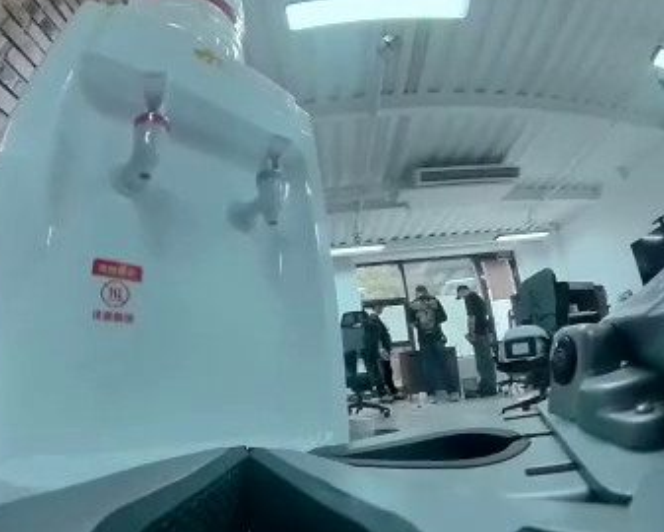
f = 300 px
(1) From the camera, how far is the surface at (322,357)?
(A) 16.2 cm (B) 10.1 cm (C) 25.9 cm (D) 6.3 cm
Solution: (C) 25.9 cm
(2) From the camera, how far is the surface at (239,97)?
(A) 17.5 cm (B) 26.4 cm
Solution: (B) 26.4 cm
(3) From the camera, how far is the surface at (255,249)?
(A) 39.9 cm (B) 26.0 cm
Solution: (B) 26.0 cm
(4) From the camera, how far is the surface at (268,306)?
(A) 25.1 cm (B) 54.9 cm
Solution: (A) 25.1 cm
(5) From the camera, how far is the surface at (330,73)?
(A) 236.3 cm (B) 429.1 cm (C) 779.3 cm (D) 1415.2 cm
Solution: (A) 236.3 cm
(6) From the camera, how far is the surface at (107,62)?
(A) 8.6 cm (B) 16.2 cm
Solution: (B) 16.2 cm
